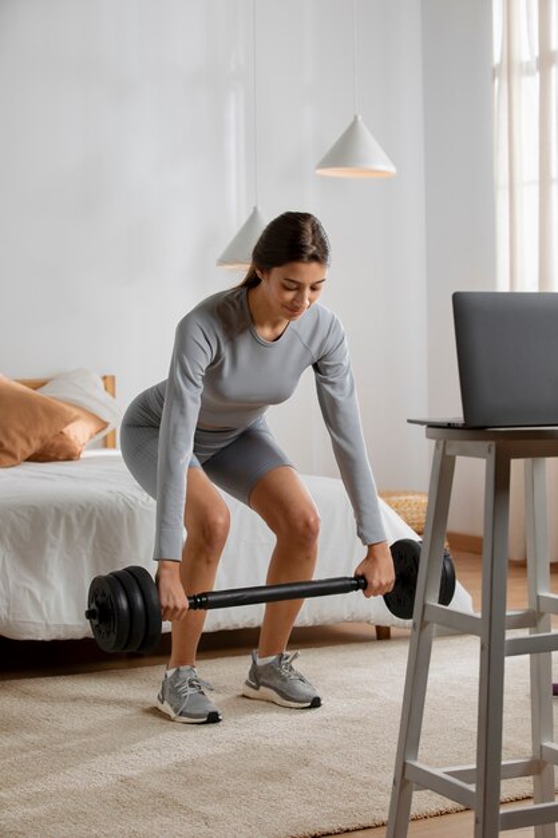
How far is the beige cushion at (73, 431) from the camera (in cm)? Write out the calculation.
Edges: (70, 404), (37, 462)
Real size ≈ 26.7 cm
Size in pixels = sqrt((70 - 37)^2 + (462 - 404)^2) = 67 px
Focal length ≈ 1260 px
Depth = focal length * real size / size in pixels = 1260 * 26.7 / 67 = 502.1 cm
